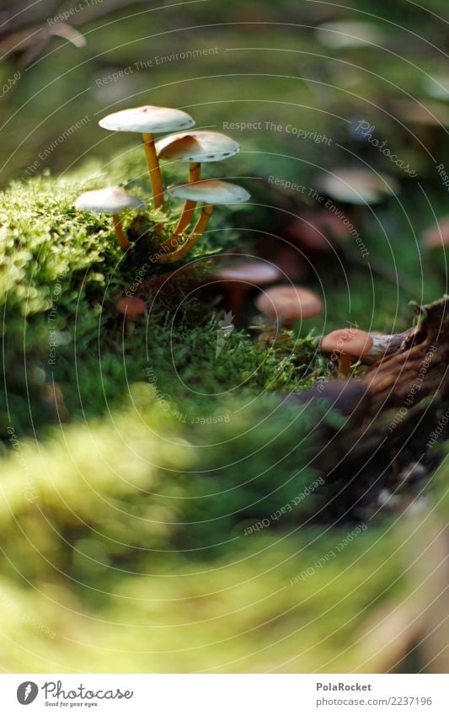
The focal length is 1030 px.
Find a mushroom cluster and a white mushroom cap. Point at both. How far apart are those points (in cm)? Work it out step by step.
Mushroom cluster: pixel (169, 152), depth ≈ 44.4 cm
White mushroom cap: pixel (147, 120), depth ≈ 42.2 cm
Difference across the image ≈ 1.2 cm
Depth difference = 44.4 - 42.2 = 2.2 cm
Total distance = √(difference across the image² + depth difference²) = √(1.2² + 2.2²) = 2.5 cm
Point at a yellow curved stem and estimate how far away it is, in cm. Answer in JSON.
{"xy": [153, 170], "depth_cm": 45.7}
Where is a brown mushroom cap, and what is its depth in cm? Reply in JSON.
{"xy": [248, 273], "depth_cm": 46.3}
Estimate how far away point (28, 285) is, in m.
0.448
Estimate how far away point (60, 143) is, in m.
0.484
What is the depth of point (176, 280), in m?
0.460
